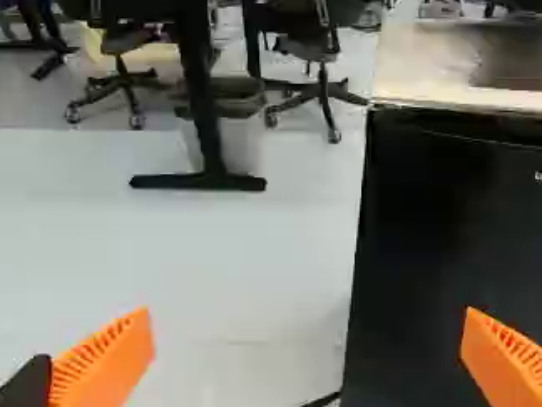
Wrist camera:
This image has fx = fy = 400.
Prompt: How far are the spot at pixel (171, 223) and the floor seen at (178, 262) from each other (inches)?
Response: Roughly 8.5 inches.

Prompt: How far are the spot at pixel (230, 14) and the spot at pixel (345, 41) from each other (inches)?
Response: Roughly 52.5 inches.

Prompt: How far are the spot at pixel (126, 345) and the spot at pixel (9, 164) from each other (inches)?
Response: Roughly 87.6 inches.

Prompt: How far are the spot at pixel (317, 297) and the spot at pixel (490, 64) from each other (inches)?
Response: Roughly 34.1 inches.

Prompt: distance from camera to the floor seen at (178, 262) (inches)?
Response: Roughly 55.6 inches.

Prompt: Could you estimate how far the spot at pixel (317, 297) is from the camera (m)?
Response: Roughly 1.236 meters.

